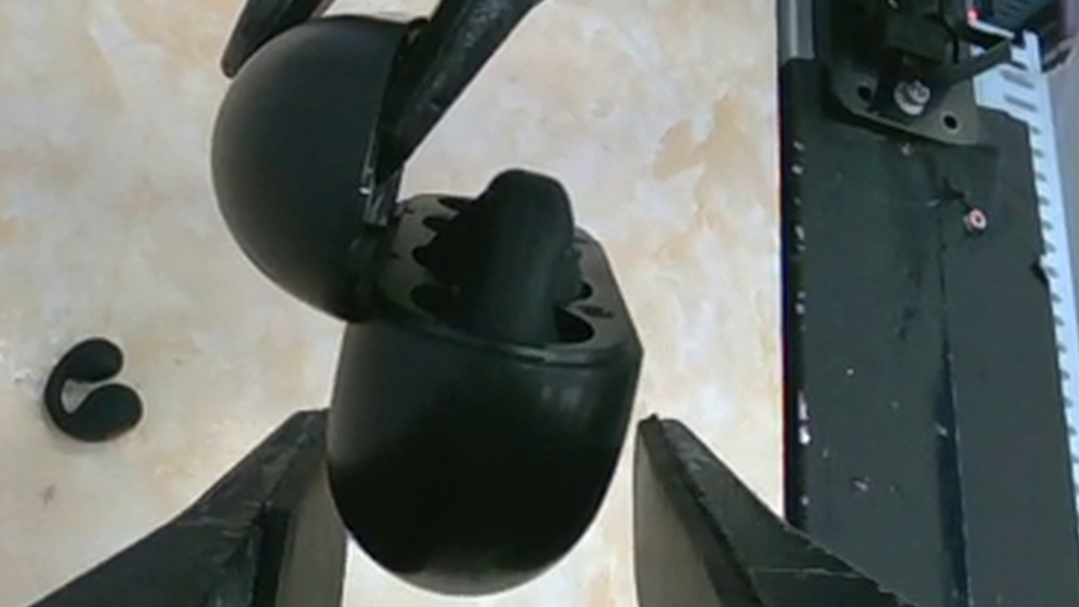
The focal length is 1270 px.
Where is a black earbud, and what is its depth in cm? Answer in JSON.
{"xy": [92, 420], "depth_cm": 32.3}
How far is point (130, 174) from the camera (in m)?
0.358
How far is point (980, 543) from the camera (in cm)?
42.6
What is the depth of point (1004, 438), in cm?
44.8
